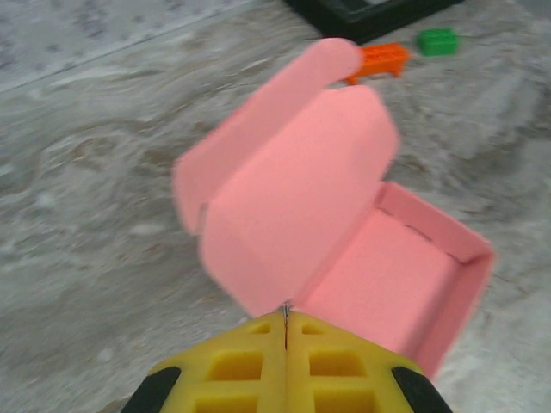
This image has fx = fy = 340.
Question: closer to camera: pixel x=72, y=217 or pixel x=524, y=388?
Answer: pixel x=524, y=388

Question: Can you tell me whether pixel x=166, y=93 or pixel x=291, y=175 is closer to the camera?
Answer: pixel x=291, y=175

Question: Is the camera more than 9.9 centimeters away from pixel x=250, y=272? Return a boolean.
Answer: true

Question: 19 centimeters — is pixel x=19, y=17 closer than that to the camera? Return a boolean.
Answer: false

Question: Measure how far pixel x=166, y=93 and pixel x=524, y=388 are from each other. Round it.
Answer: approximately 47 centimeters

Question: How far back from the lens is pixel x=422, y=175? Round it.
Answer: approximately 37 centimeters

